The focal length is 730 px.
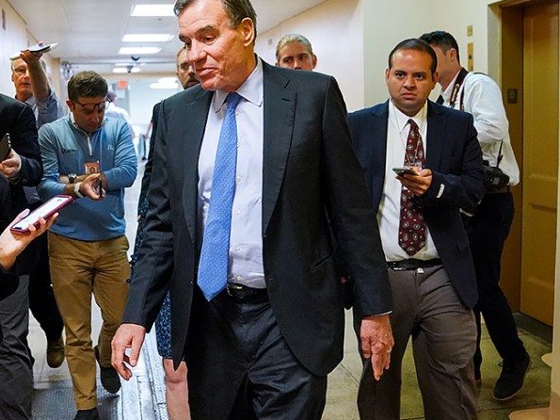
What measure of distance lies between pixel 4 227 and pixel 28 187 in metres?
1.80

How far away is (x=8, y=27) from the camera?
761 cm

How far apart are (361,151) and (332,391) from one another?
1746 mm

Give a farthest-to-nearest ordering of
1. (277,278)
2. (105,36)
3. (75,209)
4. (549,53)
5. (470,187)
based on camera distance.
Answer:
(105,36) → (549,53) → (75,209) → (470,187) → (277,278)

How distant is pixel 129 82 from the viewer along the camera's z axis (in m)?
27.6

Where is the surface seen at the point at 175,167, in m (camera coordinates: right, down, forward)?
(-0.31, -0.13, 2.15)

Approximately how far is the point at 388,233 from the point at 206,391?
40.2 inches

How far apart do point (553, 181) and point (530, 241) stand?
0.52 m

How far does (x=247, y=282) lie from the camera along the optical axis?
2088mm

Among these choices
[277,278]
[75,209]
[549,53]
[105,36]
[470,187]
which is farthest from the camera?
[105,36]

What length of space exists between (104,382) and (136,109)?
2660 centimetres

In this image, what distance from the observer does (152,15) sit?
9.71m

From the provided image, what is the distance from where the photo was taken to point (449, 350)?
2827 millimetres

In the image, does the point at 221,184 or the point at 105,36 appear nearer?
the point at 221,184

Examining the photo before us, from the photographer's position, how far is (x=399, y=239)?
112 inches

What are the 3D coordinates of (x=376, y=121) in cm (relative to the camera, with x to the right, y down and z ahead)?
(38, -35, 293)

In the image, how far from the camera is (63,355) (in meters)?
4.39

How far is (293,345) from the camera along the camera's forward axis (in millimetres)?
2056

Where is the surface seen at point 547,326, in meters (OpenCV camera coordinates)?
(1.87, 0.81, 5.26)

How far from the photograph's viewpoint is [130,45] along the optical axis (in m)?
13.8

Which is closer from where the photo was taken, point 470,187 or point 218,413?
point 218,413

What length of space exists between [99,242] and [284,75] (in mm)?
1843

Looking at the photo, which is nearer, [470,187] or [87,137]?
[470,187]
